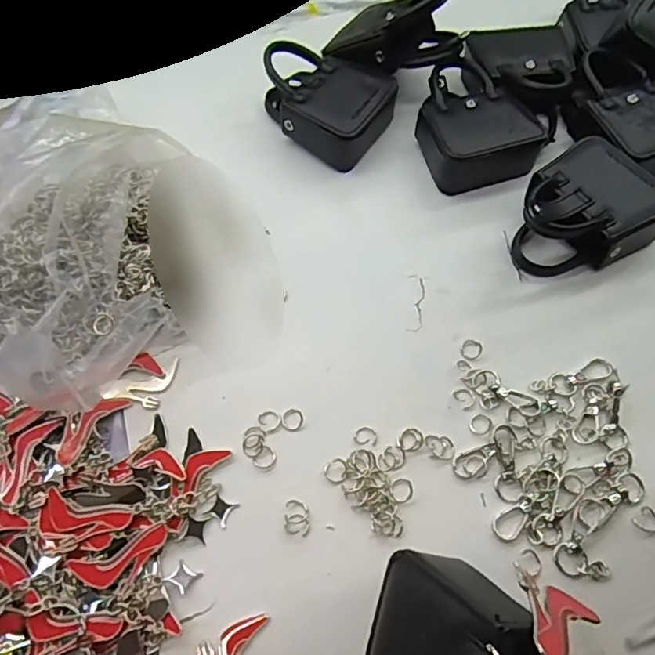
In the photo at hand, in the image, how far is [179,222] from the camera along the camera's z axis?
12.83 inches

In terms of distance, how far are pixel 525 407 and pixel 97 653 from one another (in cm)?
24.6

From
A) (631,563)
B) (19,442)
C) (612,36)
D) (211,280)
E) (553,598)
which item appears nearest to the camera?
(553,598)

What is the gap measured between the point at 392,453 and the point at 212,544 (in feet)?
0.342

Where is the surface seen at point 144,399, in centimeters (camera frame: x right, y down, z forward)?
(-10.5, 4.1, 30.4)

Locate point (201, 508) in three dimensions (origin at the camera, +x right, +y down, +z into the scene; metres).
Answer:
(-0.065, 0.094, 0.274)

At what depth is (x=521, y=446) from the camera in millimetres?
289

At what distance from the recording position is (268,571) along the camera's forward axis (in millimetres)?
262

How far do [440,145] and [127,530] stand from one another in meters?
0.303

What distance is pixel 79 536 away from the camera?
0.262 meters

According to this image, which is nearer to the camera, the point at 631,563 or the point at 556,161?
the point at 631,563

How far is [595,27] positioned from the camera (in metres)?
0.414

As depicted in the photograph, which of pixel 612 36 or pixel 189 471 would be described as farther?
pixel 612 36

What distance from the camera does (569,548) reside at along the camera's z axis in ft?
0.863

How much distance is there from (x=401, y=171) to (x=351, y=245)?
0.078 meters

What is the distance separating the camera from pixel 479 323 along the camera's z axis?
12.84 inches

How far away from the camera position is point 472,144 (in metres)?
0.351

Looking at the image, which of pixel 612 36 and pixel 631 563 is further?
pixel 612 36

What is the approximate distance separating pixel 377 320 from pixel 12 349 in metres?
0.198

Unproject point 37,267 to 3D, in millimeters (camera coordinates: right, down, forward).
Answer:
(-173, -36, 316)

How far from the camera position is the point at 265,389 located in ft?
1.012

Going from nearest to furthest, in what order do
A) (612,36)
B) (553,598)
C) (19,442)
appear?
(553,598) → (19,442) → (612,36)
